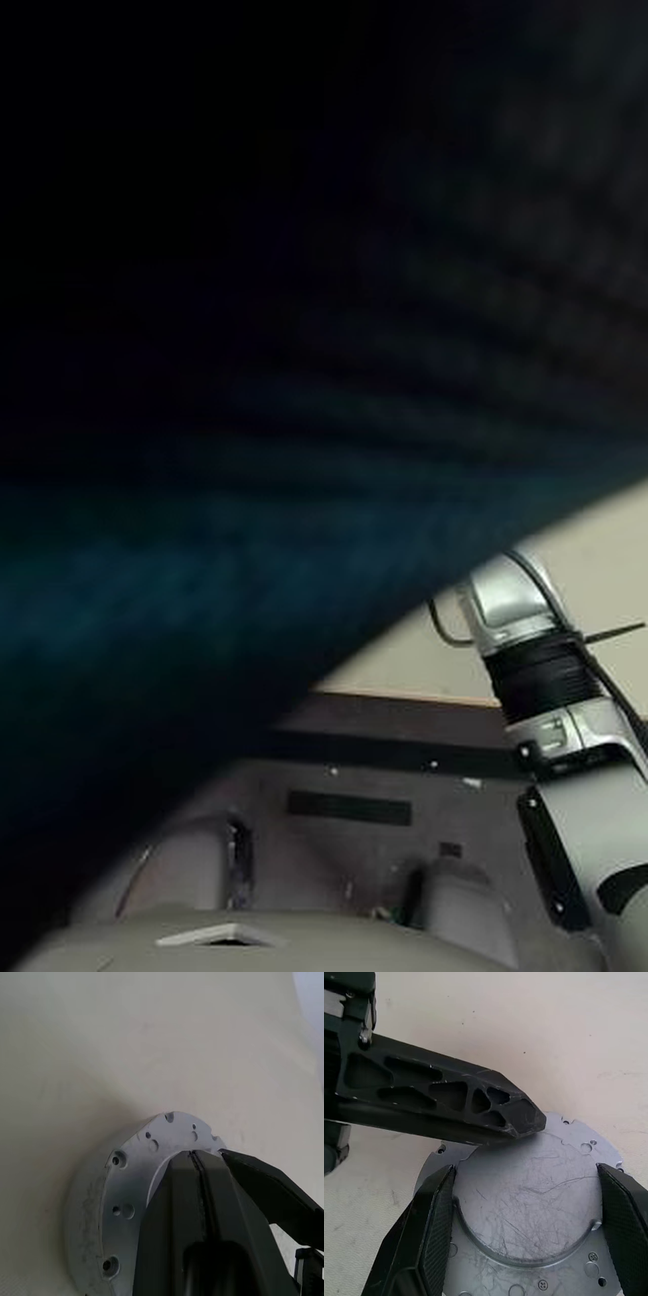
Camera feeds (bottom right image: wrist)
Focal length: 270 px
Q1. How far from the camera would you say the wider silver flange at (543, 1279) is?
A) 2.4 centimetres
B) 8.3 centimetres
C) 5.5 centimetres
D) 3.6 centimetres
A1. B) 8.3 centimetres

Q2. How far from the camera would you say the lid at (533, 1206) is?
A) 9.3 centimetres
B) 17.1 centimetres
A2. A) 9.3 centimetres

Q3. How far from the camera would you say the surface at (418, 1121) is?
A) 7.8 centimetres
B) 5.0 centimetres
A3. A) 7.8 centimetres

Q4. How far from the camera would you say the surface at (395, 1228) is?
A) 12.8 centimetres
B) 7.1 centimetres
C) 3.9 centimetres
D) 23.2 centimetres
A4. B) 7.1 centimetres

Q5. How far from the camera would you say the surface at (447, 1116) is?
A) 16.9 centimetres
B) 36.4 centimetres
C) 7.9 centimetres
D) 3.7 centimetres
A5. C) 7.9 centimetres

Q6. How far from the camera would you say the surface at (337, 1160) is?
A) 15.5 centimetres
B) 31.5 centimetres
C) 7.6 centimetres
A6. C) 7.6 centimetres

